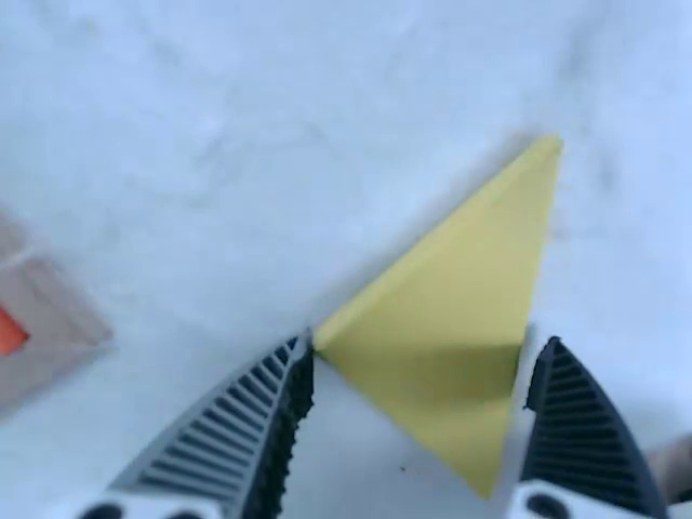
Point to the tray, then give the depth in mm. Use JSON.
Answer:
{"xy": [49, 324], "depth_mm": 116}

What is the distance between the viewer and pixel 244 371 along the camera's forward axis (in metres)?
0.10

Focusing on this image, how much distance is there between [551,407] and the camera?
0.09 metres

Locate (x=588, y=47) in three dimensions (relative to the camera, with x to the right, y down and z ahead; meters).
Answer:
(0.047, -0.042, 0.096)

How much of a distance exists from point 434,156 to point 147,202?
63mm

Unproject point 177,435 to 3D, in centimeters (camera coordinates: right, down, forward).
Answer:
(-3.0, 3.1, 8.7)

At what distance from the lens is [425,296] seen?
0.11m

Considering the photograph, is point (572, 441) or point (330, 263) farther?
point (330, 263)

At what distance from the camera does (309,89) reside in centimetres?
9.9

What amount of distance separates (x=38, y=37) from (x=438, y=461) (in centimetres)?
13.5

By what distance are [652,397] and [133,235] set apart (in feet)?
0.44

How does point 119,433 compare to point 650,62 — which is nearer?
point 650,62

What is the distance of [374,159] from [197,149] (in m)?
0.04

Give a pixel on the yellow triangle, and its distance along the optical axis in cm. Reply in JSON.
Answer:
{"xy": [453, 324], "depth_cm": 11.1}

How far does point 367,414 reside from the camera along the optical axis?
0.418 feet

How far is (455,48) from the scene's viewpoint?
0.316ft

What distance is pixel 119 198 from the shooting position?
107mm

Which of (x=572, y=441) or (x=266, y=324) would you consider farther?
(x=266, y=324)

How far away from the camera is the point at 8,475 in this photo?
0.14 metres
